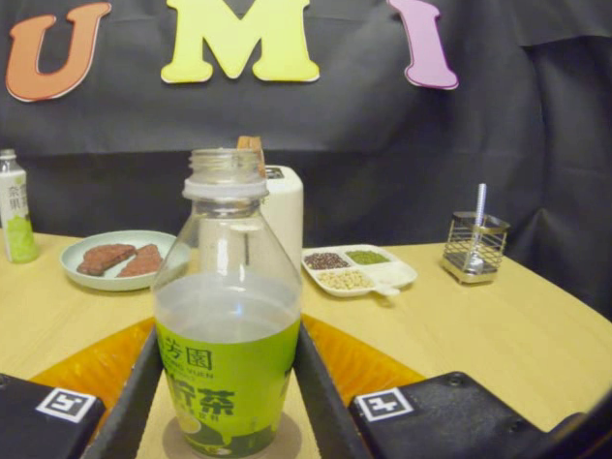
(1) how much farther is the spot at pixel 152,221 compared to the spot at pixel 197,267
I need it in centimetres.
Solution: ~49.3 centimetres
(2) Guess how far the spot at pixel 99,394 is from the lens. I need it in centimetres.
Solution: ~7.1 centimetres
(3) From where this photo was taken, how far away is the spot at pixel 335,287 (centimetres)?
Solution: ~40.2 centimetres
(4) The spot at pixel 65,279: more than 16 centimetres from the lens or not? Answer yes or no.
Solution: Yes
(5) Report the depth value at the spot at pixel 106,103. I need it in centimetres.
Solution: ~51.0 centimetres
